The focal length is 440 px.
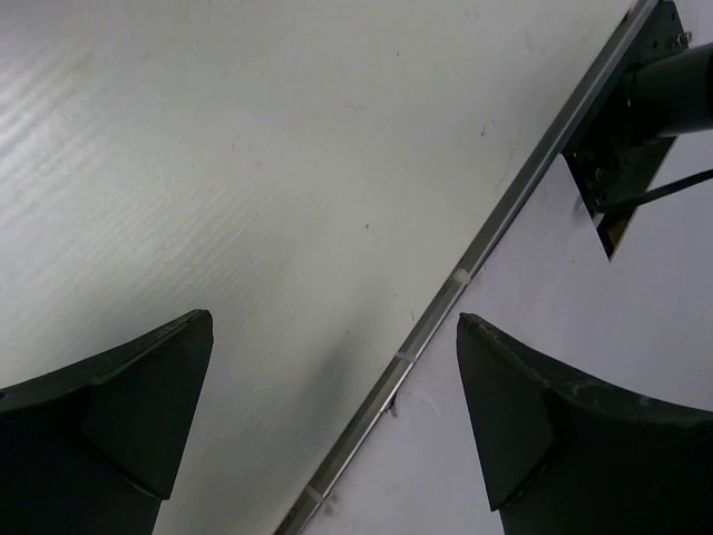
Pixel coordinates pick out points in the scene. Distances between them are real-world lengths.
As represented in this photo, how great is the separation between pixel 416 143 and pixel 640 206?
0.272m

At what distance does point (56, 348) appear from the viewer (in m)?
0.171

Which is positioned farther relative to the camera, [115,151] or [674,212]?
[674,212]

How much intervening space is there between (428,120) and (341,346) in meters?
0.142

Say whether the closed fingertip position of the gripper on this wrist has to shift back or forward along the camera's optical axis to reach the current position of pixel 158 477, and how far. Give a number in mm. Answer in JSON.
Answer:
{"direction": "back", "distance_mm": 40}

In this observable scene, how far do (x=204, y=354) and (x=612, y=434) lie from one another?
11.8 centimetres

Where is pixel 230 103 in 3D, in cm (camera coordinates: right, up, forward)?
(-5.4, 7.7, 19.9)

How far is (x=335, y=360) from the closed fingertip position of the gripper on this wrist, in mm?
97

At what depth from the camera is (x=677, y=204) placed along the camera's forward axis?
440mm

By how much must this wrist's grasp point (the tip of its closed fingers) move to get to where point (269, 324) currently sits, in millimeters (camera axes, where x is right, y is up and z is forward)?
(-34, -10, 69)

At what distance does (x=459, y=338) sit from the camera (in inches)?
5.73

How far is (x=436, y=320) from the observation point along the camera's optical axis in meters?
0.276

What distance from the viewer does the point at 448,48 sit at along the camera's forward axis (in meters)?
0.264

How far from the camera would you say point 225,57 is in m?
0.196

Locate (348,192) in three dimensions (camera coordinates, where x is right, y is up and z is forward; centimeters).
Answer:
(0.0, 4.3, 23.6)

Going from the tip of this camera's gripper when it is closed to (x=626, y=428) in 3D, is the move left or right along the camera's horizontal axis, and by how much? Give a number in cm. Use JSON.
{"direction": "right", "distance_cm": 4.2}

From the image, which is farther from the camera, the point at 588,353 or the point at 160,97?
the point at 588,353

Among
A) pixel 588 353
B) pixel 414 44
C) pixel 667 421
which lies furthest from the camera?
pixel 588 353

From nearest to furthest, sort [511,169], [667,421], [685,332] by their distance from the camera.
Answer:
[667,421]
[511,169]
[685,332]

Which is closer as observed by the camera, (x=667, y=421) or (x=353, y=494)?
(x=667, y=421)

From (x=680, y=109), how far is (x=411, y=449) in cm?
31.6

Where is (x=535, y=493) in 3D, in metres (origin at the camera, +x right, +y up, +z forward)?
(0.037, -0.044, 0.086)

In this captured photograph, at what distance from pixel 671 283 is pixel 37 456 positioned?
540 mm

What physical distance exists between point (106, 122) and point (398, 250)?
159 millimetres

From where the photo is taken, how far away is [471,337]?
12.9cm

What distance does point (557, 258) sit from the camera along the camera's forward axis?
335 mm

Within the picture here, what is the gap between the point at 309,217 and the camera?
8.85 inches
